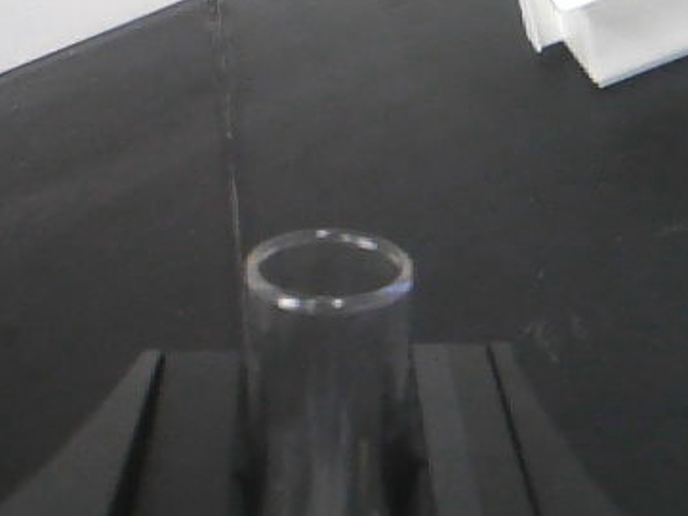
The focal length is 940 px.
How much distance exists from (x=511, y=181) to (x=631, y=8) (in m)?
0.08

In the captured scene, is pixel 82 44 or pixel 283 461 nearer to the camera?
pixel 283 461

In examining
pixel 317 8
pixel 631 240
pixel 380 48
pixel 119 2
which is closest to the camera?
pixel 631 240

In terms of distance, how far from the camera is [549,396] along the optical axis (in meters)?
0.29

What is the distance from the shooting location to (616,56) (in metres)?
0.35

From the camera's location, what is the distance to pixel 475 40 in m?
0.45

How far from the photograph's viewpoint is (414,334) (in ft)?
1.06

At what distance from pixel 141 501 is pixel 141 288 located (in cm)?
32.2

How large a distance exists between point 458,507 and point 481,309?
0.24 m

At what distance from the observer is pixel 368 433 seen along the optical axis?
98mm

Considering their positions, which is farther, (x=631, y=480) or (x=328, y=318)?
(x=631, y=480)

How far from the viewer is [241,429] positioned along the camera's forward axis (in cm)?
9.7

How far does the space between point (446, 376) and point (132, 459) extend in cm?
3.5

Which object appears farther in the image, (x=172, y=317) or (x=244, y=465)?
(x=172, y=317)

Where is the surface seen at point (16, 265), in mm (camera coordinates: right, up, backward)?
(-158, -3, -452)

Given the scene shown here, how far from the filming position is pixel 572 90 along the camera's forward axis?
388mm

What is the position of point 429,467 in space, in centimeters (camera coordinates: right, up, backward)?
(0.8, -1.9, -9.0)

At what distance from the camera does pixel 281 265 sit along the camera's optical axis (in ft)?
0.36

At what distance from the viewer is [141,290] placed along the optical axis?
0.40 meters

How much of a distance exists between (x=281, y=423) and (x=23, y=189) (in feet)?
1.45

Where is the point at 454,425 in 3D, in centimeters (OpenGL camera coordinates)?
(1.1, -1.7, -9.7)

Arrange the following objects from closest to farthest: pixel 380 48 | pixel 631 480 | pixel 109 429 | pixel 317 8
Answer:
pixel 109 429, pixel 631 480, pixel 380 48, pixel 317 8

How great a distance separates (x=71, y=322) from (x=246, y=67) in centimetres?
18.5
